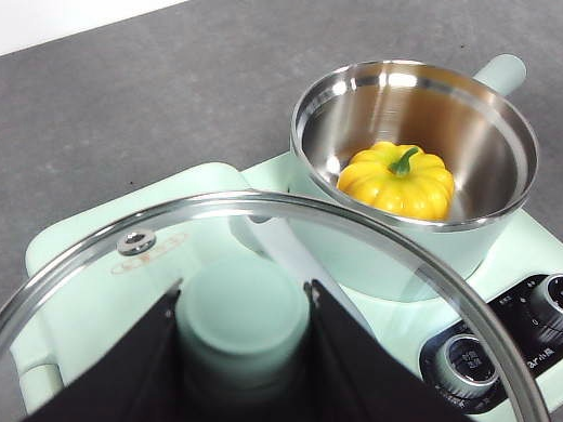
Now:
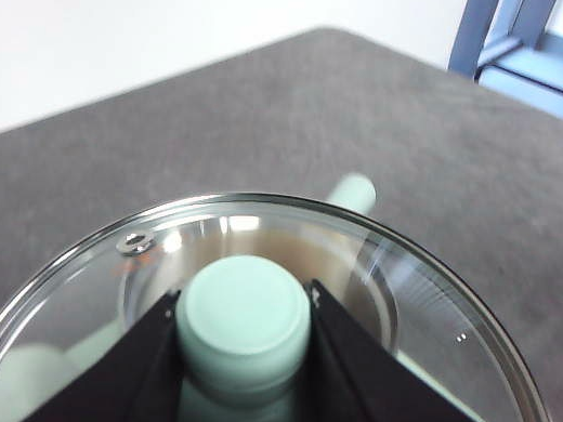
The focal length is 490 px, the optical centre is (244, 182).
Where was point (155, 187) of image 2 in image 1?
[300, 64]
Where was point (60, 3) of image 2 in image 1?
out of view
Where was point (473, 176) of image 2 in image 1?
out of view
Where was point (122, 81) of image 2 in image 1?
out of view
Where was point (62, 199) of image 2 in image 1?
[219, 68]
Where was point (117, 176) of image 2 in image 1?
[266, 53]
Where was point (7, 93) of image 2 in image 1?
out of view
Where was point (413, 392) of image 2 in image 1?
on the gripper
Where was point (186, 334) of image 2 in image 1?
moved
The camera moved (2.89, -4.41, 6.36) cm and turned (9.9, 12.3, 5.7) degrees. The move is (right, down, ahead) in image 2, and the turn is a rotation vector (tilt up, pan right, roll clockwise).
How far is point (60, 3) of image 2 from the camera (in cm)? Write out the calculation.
In image 1: out of view, so can't triangulate
Depth ≈ 60.1 cm
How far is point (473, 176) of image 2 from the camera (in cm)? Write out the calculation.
In image 1: out of view, so can't triangulate
Depth ≈ 61.9 cm
